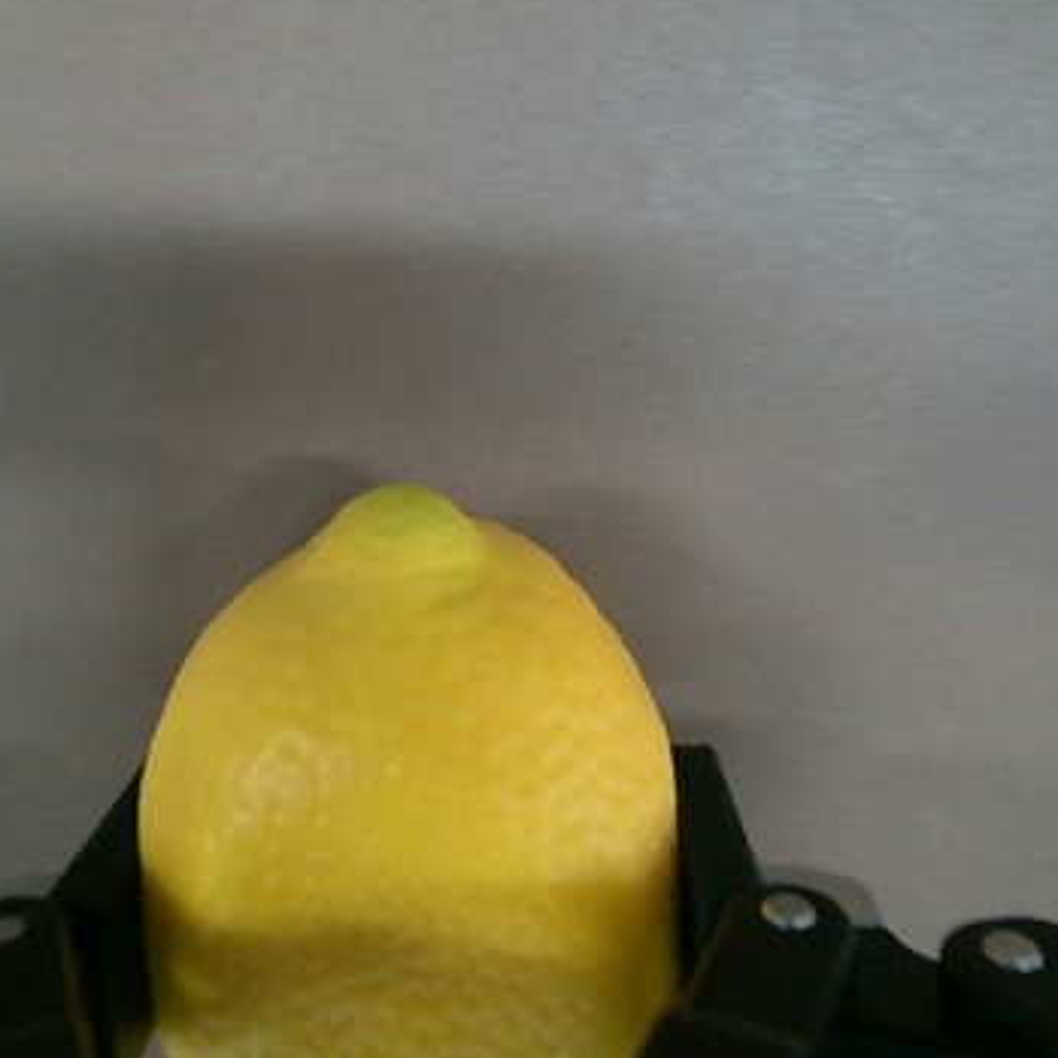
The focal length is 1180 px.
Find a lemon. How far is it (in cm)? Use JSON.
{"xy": [410, 804], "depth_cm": 11.8}
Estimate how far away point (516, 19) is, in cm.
15.4
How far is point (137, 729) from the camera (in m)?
0.165
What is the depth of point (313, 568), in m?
0.134
